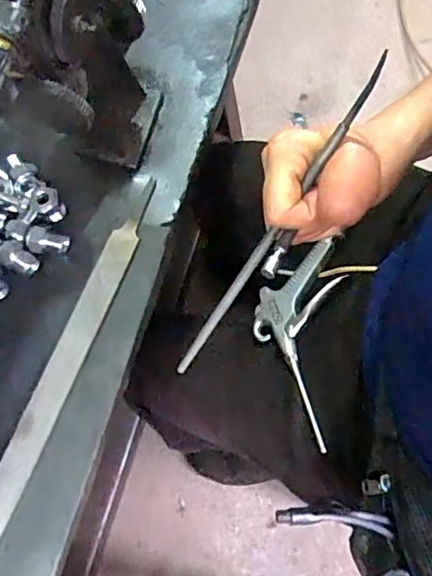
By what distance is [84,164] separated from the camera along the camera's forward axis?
1.590 feet

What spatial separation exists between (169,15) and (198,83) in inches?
3.67

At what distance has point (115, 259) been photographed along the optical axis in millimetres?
452

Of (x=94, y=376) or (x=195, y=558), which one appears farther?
(x=195, y=558)

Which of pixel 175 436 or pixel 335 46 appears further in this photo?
pixel 335 46

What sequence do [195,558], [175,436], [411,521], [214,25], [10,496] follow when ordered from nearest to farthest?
[10,496] → [411,521] → [214,25] → [175,436] → [195,558]

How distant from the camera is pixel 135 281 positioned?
45.1 centimetres

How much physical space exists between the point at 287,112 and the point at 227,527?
813 millimetres

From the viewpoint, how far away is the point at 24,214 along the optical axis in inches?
17.62

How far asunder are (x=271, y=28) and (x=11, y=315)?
107.7 centimetres

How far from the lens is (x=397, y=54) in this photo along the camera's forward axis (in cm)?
120.3

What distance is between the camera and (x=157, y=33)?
521 mm

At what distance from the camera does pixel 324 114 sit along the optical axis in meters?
1.154

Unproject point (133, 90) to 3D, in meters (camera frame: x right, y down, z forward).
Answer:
(-0.075, -0.179, 0.480)

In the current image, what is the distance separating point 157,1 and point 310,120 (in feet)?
2.215

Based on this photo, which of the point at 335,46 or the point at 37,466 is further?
the point at 335,46

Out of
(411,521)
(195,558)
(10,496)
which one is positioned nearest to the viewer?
(10,496)

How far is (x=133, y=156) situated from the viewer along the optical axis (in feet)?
1.597

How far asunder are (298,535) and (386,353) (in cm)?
55.0

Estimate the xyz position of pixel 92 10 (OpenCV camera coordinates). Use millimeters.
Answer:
(-92, -206, 390)

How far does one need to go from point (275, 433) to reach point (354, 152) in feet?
1.173

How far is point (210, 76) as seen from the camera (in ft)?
1.655

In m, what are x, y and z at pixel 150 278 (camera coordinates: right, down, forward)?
(-0.052, -0.010, 0.452)
